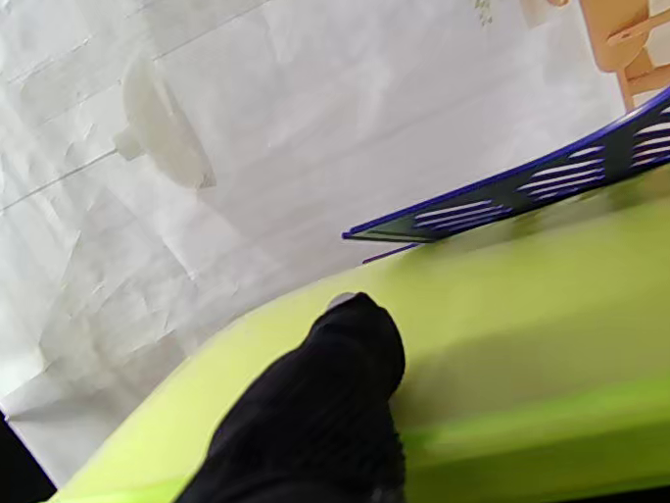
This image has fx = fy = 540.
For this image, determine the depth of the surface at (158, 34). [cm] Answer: 58.4 centimetres.
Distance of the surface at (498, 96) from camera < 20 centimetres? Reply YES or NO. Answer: NO.
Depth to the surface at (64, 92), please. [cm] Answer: 63.8 centimetres.
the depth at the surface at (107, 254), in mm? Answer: 697 millimetres.
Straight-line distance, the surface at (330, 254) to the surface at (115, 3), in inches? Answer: 13.1 inches.
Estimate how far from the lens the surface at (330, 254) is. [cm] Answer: 62.5 centimetres.
